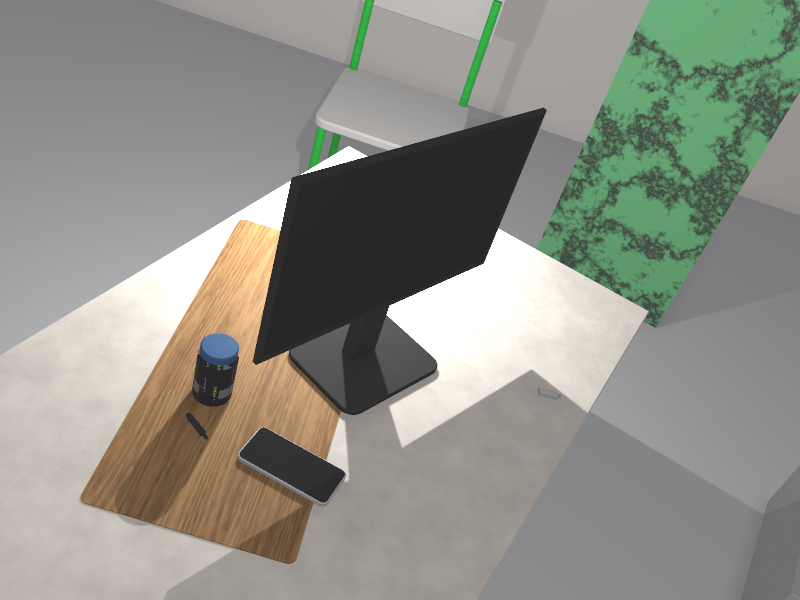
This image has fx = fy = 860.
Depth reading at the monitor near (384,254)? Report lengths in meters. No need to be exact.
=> 1.3 m
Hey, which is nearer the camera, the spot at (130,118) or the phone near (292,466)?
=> the phone near (292,466)
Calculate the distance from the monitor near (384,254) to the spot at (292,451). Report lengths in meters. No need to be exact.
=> 0.3 m
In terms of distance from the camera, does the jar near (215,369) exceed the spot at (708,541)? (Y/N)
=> N
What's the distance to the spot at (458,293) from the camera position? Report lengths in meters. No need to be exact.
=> 1.7 m
